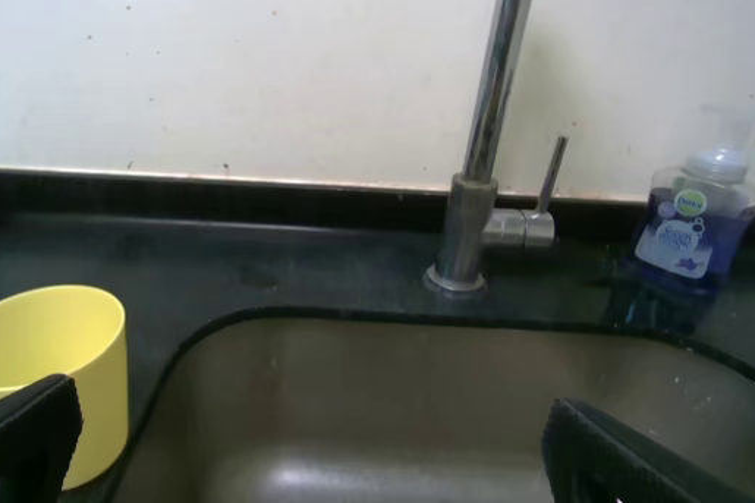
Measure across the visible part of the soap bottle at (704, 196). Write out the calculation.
Physical size ≈ 14.6 cm
Opposite edges: (658, 286), (746, 119)
Size in the image = sqrt((746 - 658)^2 + (286 - 119)^2) = 189 px
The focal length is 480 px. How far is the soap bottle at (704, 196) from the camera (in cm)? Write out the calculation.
Depth = focal length * physical size / size in the image = 480 * 14.6 / 189 = 37.1 cm
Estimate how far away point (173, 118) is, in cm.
46.2
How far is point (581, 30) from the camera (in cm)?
41.5
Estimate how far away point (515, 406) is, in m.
0.378
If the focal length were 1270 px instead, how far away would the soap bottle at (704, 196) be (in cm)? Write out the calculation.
Depth = focal length * physical size / size in the image = 1270 * 14.6 / 189 = 98.1 cm
